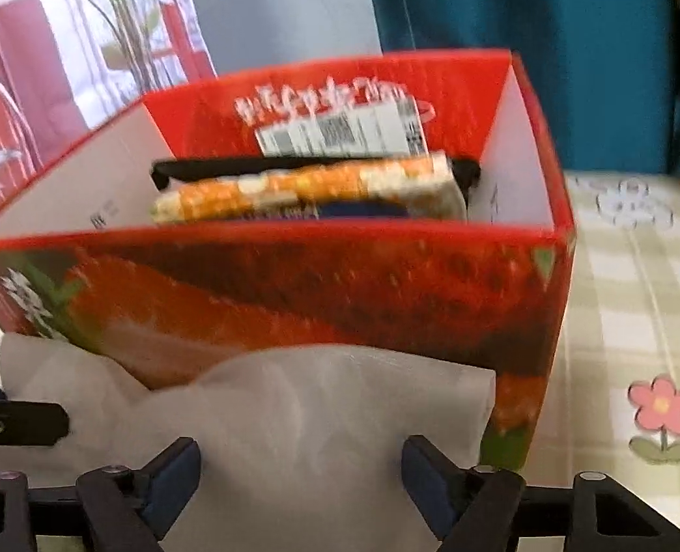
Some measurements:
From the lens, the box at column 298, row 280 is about 0.157 m away.
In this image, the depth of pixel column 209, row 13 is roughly 1.719 m.
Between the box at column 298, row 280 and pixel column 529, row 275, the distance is 0.072 m.
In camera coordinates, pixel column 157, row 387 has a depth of 0.229 m.
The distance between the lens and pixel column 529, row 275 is 0.132 m.
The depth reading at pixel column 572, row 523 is 0.066 m.
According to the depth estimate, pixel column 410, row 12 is 0.398 m from the camera.
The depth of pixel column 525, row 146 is 0.202 m.
